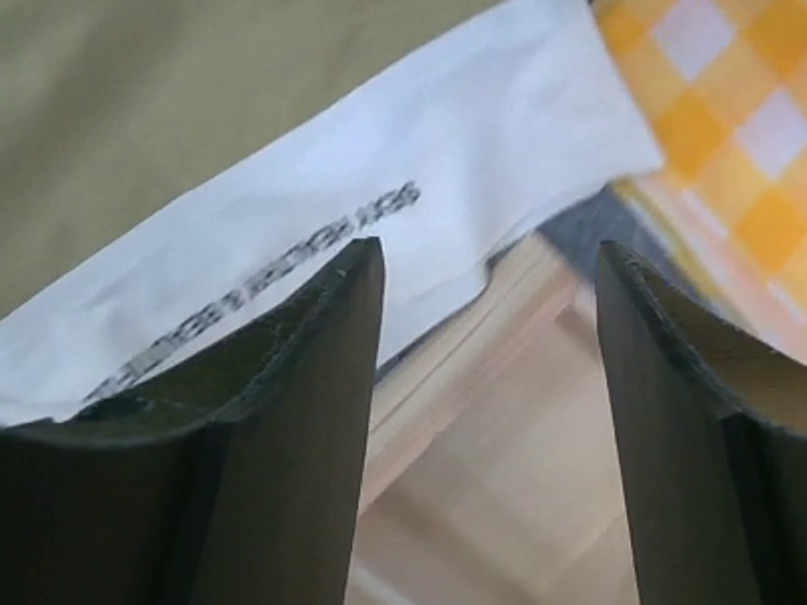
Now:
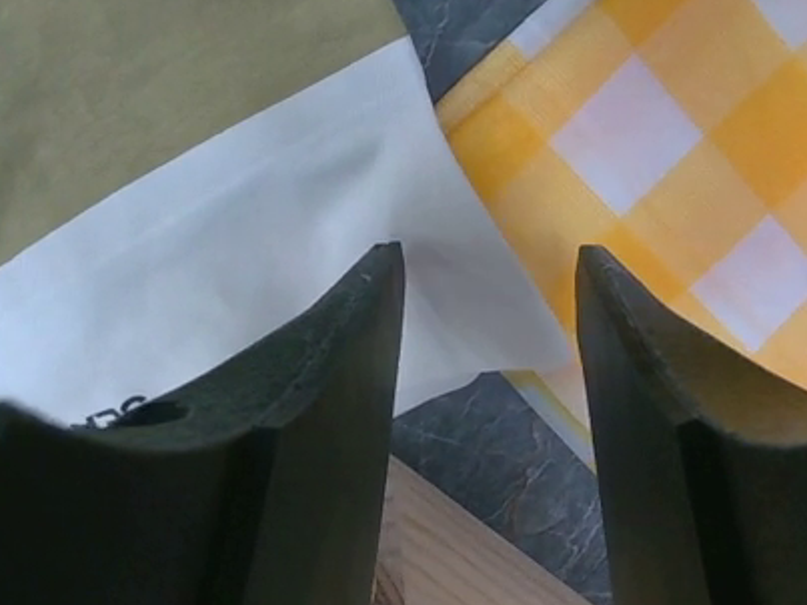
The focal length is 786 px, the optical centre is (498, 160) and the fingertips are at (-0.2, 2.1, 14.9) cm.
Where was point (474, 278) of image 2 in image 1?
[605, 116]
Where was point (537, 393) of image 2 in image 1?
[639, 203]
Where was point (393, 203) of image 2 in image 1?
[560, 68]
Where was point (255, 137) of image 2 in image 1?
[483, 26]
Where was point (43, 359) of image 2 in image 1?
[360, 156]
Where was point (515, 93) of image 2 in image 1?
[630, 1]
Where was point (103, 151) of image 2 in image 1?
[399, 33]
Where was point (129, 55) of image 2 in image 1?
out of view
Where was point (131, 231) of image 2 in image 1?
[413, 80]
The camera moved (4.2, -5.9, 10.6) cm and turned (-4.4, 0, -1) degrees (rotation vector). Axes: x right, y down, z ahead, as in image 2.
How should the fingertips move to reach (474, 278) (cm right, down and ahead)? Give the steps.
Match in image 1: (605, 116)
Lens distortion: small
Without the rotation = (605, 116) rotated by (4.4, 0, 1) degrees = (607, 57)
Shift in y = 57 - 278 = -221 px
Pixels from centre = 57 - 160 = -103 px
Depth = (focal length * move down - pixels from centre * move ahead) / shift = (786 * (-5.9) - (-103) * 10.6) / (-221) = (-4637.4 - (-1091.8)) / (-221) = -3545.6 / (-221) = 16.0 cm
Right of the camera = (x - centre x) * depth / focal length = (474 - 498) * 16.0 / 786 = -0.5 cm
Down from the camera = (y - centre y) * depth / focal length = (278 - 160) * 16.0 / 786 = 2.4 cm
From the fingertips = (right, down, depth) - fingertips = (-0.5, 2.4, 16.0) - (-0.2, 2.1, 14.9) = (-0.3, 0.3, 1.1) cm
Is that point where the fingertips would close? maybe
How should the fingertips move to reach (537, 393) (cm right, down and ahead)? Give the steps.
Match in image 1: (639, 203)
Lens distortion: small
Without the rotation = (639, 203) rotated by (4.4, 0, 1) degrees = (639, 145)
Shift in y = 145 - 393 = -248 px
Pixels from centre = 145 - 160 = -15 px
Depth = (focal length * move down - pixels from centre * move ahead) / shift = (786 * (-5.9) - (-15) * 10.6) / (-248) = (-4637.4 - (-159)) / (-248) = -4478.4 / (-248) = 18.1 cm
Right of the camera = (x - centre x) * depth / focal length = (537 - 498) * 18.1 / 786 = 0.9 cm
Down from the camera = (y - centre y) * depth / focal length = (393 - 160) * 18.1 / 786 = 5.4 cm
From the fingertips = (right, down, depth) - fingertips = (0.9, 5.4, 18.1) - (-0.2, 2.1, 14.9) = (1.1, 3.3, 3.2) cm
Is that point where the fingertips would close? no
